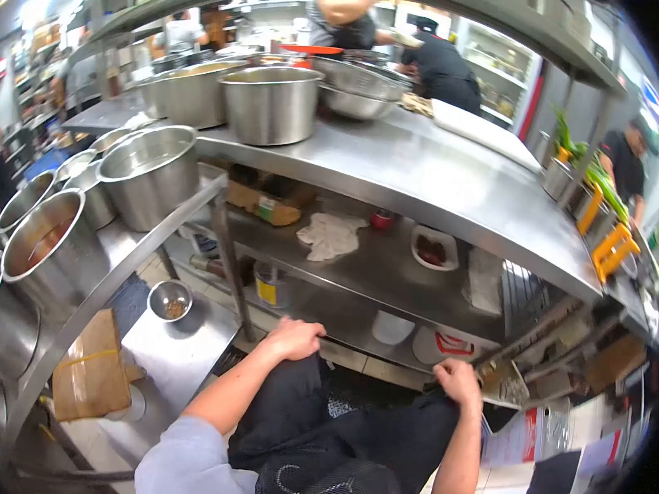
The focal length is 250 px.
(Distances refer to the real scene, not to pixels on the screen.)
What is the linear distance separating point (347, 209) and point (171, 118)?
0.555 metres

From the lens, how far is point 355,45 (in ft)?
3.064

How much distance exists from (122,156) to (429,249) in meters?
0.768

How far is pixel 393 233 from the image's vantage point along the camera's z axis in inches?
29.24

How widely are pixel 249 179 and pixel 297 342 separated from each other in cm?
51.0

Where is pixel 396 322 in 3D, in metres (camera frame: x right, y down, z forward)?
(0.209, 0.231, 0.738)

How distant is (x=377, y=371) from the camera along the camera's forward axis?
95.7cm

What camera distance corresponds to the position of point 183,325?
2.512 feet

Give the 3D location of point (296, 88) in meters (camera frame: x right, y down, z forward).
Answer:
(-0.047, -0.254, 0.346)

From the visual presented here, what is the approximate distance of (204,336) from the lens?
75.8 centimetres

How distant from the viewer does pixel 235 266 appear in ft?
1.948

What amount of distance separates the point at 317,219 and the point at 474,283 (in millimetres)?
496

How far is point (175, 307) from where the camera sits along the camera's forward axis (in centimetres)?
77.3

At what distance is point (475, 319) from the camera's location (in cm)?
58.4

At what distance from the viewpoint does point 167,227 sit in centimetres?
31.4

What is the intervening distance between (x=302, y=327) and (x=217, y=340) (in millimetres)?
459

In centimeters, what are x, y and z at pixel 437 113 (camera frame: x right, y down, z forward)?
(36.3, -43.4, 69.4)

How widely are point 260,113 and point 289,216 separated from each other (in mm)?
377
